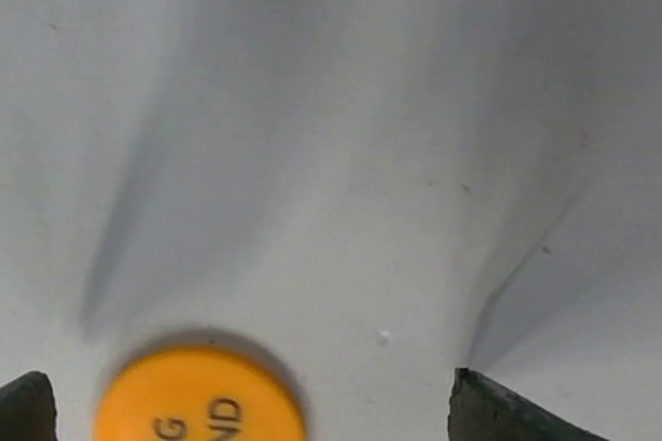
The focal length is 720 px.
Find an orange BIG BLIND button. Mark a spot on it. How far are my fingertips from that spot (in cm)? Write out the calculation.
Where the fingertips would meet: at (250, 387), depth ~ 14.9 cm
Orange BIG BLIND button: at (201, 426), depth ~ 16.1 cm
Ahead = object depth - fingertip depth = 16.1 - 14.9 = 1.2 cm
Right of the fingertips ~ -1.1 cm
Down from the fingertips ~ 1.0 cm
Straight-line distance = sqrt(ahead**2 + right**2 + down**2) = sqrt(1.2**2 + (-1.1)**2 + 1.0**2) = 1.9 cm
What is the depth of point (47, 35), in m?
0.134
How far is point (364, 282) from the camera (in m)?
0.147
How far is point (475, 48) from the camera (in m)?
0.128
